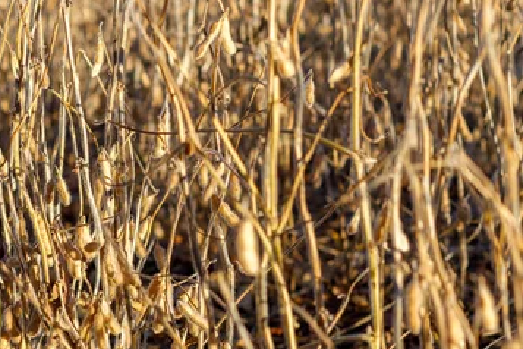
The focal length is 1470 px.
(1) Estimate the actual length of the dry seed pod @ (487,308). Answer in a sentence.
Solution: My estimate is 4.2 cm.
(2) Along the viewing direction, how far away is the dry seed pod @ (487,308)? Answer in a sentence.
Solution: It's roughly 109.3 cm from the lens.
